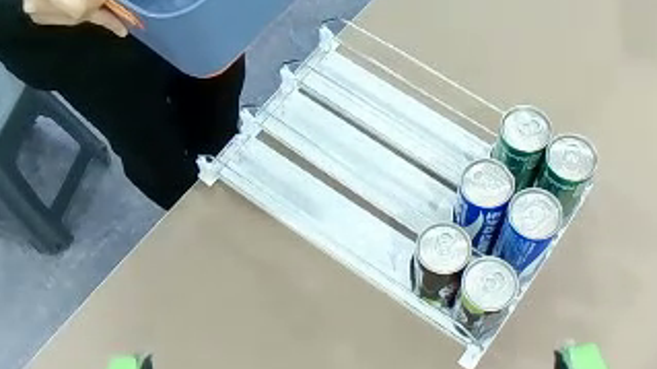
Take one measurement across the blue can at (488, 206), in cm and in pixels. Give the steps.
Actual span ≈ 4.6 cm
Edges: (458, 196), (505, 212)
Span in pixels = √((505 - 458)² + (212 - 196)²) = 50 px
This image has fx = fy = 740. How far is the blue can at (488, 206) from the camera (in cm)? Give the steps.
Depth = focal length · actual span / span in pixels = 740 · 4.6 / 50 = 68.1 cm
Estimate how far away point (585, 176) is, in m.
0.69
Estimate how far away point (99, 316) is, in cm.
77.5
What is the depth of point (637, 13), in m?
0.95
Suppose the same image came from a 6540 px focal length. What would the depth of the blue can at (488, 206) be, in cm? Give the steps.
Depth = focal length · actual span / span in pixels = 6540 · 4.6 / 50 = 601.7 cm
